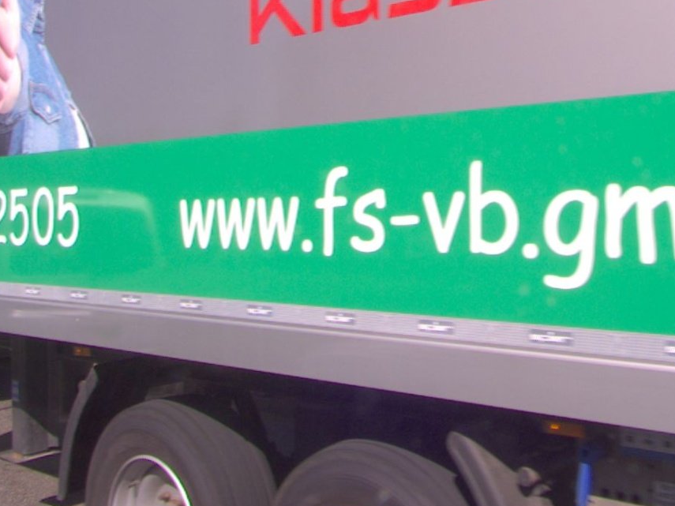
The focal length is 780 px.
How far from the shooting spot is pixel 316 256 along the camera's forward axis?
2175 millimetres

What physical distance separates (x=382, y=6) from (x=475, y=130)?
505 mm

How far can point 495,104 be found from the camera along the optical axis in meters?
1.59

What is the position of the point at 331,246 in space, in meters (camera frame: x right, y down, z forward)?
(-0.01, -0.02, 2.11)

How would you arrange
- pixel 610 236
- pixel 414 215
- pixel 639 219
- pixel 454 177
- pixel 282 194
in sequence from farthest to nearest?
pixel 282 194, pixel 414 215, pixel 454 177, pixel 610 236, pixel 639 219

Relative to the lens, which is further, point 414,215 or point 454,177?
point 414,215

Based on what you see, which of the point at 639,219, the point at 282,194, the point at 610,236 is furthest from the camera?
the point at 282,194

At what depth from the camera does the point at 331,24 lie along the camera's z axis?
6.81 ft

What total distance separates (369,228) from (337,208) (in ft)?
0.43

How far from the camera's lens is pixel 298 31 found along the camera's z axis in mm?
2186

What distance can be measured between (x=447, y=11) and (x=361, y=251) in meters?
0.65

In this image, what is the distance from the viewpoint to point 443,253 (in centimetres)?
187

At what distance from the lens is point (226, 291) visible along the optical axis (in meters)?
2.42

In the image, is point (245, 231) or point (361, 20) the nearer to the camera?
point (361, 20)

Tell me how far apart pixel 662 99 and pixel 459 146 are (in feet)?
2.01

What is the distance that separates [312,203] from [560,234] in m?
0.78

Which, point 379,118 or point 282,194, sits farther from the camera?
point 282,194

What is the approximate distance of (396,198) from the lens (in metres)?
1.98

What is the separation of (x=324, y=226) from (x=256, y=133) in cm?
39

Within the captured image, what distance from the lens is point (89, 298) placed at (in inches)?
113

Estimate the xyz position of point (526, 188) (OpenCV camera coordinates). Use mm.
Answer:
(421, -140, 1703)

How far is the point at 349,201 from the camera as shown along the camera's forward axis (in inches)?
81.7

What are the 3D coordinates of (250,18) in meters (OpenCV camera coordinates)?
(-0.24, -0.65, 2.30)
